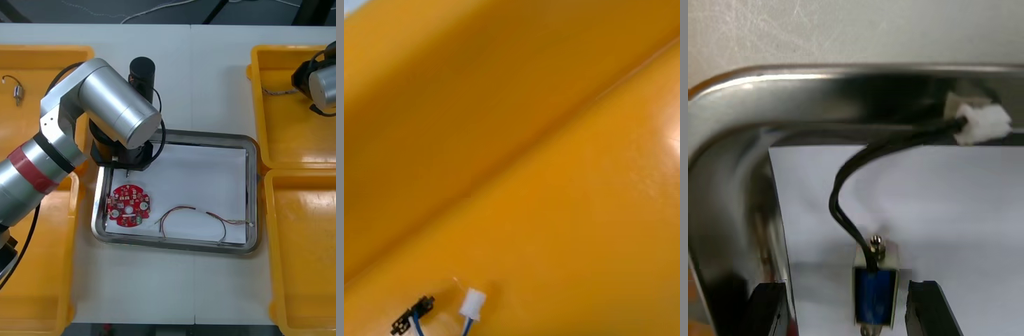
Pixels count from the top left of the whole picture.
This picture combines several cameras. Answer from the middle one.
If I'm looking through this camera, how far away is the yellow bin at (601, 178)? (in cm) approx. 12.1 centimetres
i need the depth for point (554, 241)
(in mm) approx. 117 millimetres
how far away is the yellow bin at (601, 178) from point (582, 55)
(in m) approx. 0.040 metres
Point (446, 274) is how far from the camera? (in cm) approx. 11.9 centimetres
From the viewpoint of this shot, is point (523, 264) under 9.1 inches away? yes
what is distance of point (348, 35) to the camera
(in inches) approx. 2.7 inches
